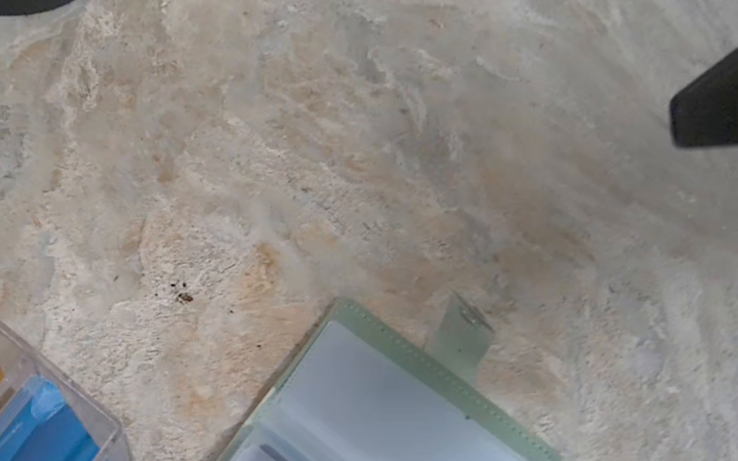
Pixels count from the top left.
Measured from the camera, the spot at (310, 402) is 24 cm away.
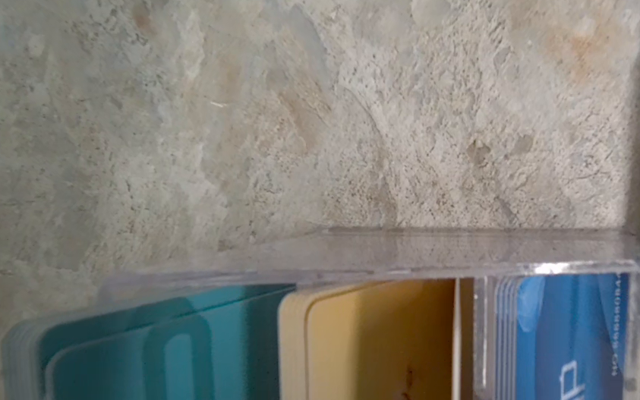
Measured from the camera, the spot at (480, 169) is 14 cm away.
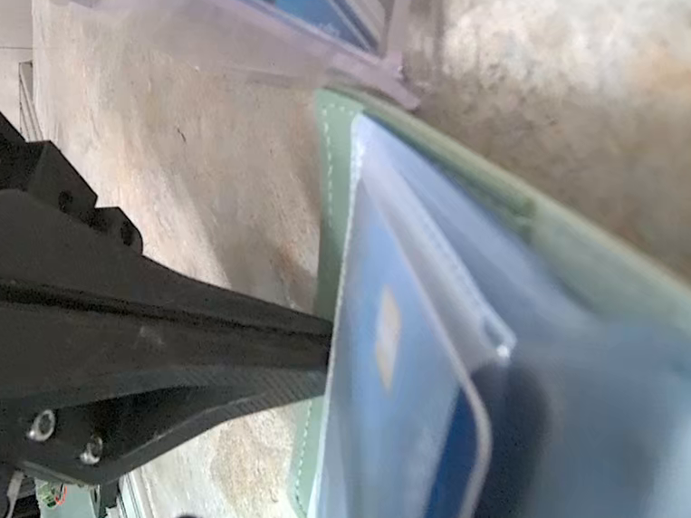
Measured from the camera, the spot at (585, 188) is 8 cm away.
